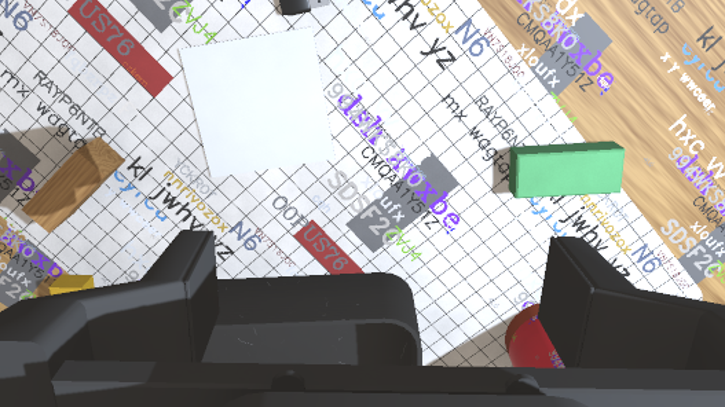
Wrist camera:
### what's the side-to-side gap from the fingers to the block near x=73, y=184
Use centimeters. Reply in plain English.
Looks like 18.1 centimetres to the left.

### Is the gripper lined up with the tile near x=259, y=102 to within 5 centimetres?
No

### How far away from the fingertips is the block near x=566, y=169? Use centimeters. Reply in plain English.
The block near x=566, y=169 is 28.8 centimetres away.

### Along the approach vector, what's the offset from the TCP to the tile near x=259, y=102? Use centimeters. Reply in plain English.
Something like 27.5 centimetres.

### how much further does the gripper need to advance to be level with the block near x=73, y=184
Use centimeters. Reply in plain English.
Estimated 24.3 centimetres.

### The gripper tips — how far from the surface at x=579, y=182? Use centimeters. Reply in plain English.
The surface at x=579, y=182 is 29.4 centimetres away.

